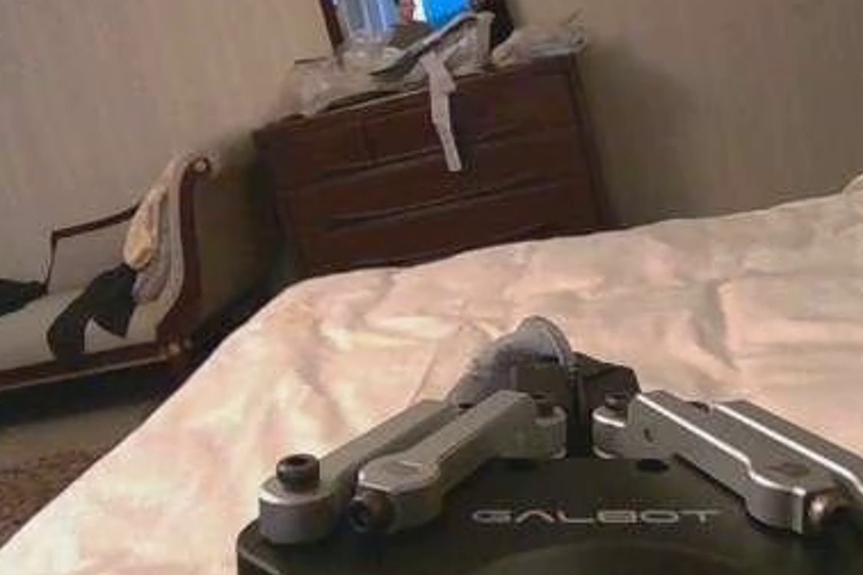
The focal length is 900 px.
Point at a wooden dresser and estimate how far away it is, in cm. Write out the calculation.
Pixel: (366, 192)
Edge pixels: (277, 207), (589, 140)
Size in the image = √((589 - 277)² + (207 - 140)²) = 319 px
True size ≈ 114.6 cm
Distance from the camera = focal length × true size / size in the image = 900 × 114.6 / 319 = 323.3 cm
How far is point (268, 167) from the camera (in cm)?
320.4
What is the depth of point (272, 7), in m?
3.61
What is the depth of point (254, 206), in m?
3.42
